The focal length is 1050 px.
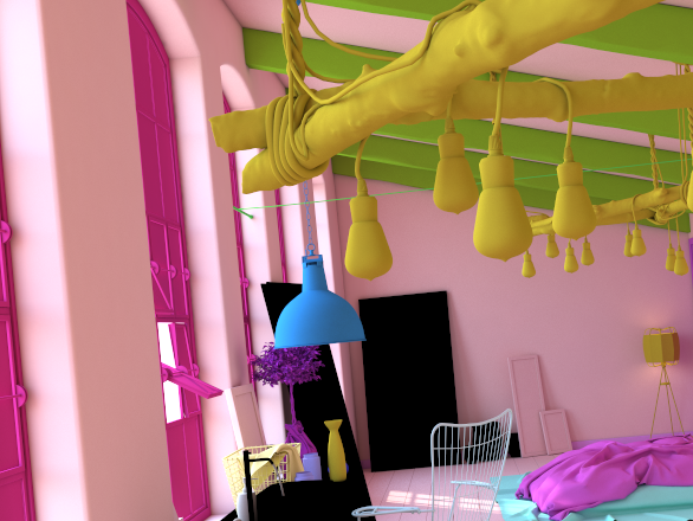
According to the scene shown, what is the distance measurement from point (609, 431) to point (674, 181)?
4535 millimetres

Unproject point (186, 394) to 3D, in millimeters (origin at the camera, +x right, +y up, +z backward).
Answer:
(-930, -783, -6147)

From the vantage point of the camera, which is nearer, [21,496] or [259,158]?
[259,158]

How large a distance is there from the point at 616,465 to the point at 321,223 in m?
5.14

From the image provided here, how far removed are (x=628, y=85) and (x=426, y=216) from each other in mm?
11175

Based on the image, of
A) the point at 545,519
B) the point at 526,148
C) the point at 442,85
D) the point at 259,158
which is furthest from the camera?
the point at 526,148

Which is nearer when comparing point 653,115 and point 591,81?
point 591,81

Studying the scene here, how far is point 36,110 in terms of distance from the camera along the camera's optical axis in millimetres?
3997

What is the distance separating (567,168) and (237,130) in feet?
2.47

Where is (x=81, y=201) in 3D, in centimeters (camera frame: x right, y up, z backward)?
(-103, 22, -419)

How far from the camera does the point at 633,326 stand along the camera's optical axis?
43.5 feet

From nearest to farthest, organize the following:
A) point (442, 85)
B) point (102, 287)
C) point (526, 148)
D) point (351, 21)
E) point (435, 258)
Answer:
point (442, 85), point (102, 287), point (351, 21), point (526, 148), point (435, 258)

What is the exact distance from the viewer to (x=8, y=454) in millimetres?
3783

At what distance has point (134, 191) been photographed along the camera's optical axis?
490 centimetres

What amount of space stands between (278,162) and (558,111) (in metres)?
0.65

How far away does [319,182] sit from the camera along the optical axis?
41.8 ft

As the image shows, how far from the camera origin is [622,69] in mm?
7298

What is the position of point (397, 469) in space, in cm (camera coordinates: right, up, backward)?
(64, -262, -1301)

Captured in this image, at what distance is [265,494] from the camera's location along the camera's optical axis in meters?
5.27

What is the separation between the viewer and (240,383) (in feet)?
22.1

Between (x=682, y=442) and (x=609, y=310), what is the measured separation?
11.9 ft

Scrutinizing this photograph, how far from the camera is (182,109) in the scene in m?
6.62

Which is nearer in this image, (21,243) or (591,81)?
(591,81)
